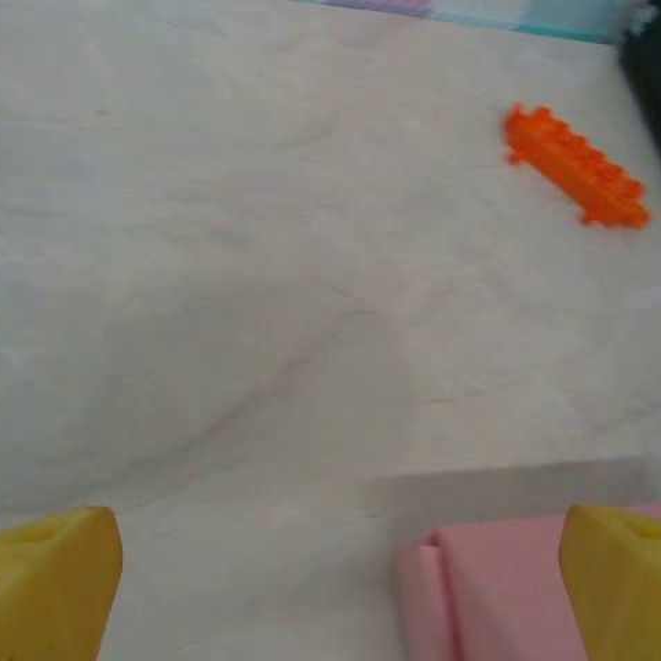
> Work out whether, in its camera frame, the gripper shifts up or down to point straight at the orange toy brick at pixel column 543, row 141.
Up
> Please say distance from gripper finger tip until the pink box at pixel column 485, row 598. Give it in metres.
0.114 metres
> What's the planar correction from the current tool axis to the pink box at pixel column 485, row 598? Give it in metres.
0.050 metres to the right; 0.087 metres down
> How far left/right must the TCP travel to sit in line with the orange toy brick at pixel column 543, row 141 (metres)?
0.142 metres to the right
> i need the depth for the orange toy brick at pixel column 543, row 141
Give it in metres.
0.366 metres
